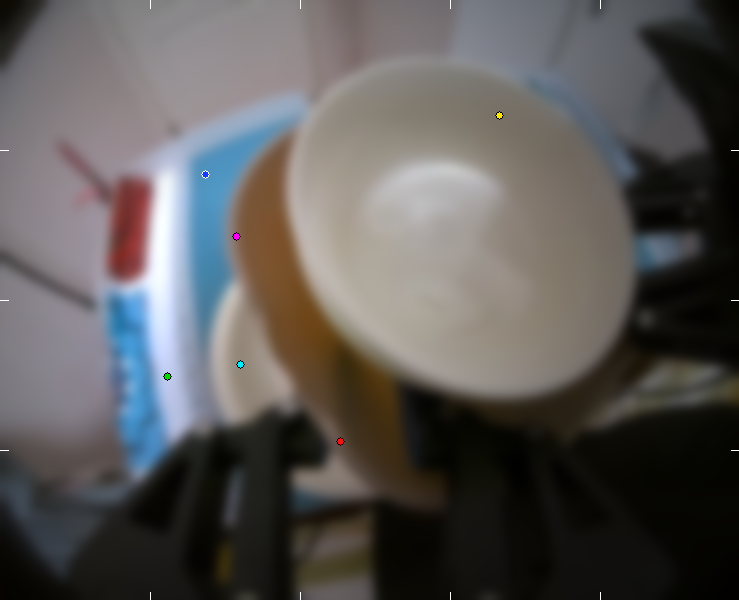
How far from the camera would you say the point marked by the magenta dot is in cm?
8.4
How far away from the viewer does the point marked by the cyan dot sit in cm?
20.1
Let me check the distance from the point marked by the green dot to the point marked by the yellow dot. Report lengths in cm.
34.8
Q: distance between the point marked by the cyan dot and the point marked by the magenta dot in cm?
15.1
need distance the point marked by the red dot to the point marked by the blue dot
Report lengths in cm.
37.1
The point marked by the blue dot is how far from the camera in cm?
30.9
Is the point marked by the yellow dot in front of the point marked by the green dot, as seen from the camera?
yes
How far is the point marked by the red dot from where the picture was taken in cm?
7.2
